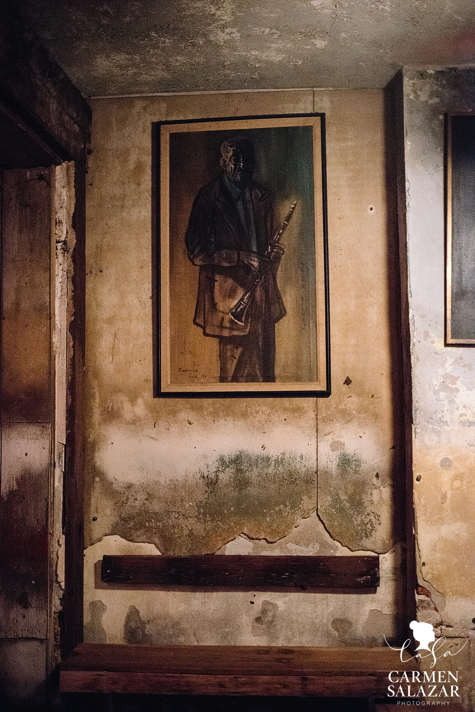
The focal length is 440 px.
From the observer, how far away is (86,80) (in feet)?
8.13

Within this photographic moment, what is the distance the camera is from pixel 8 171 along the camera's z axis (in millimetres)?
2459

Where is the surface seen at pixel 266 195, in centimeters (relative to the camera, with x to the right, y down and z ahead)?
(16, -91, 251)

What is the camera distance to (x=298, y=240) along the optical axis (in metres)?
2.48

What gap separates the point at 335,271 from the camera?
250 cm

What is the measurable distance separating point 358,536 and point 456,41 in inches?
101

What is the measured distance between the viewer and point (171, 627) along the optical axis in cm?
242

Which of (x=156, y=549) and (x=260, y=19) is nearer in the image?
(x=260, y=19)

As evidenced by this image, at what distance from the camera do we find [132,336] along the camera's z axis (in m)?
2.56

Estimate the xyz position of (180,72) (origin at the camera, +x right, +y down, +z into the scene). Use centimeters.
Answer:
(-31, -155, 242)

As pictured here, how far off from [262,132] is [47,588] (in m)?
2.72

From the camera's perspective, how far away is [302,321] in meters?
2.46

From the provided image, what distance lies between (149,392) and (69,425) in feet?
1.50

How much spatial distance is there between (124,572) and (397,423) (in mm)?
1702

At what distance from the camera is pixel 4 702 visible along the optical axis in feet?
7.47

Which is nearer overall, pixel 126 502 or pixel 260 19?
pixel 260 19

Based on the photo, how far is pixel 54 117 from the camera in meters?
2.26

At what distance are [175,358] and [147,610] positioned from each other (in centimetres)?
138

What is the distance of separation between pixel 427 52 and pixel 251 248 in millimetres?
1326

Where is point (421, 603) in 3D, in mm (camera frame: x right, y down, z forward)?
(915, 1229, 2205)
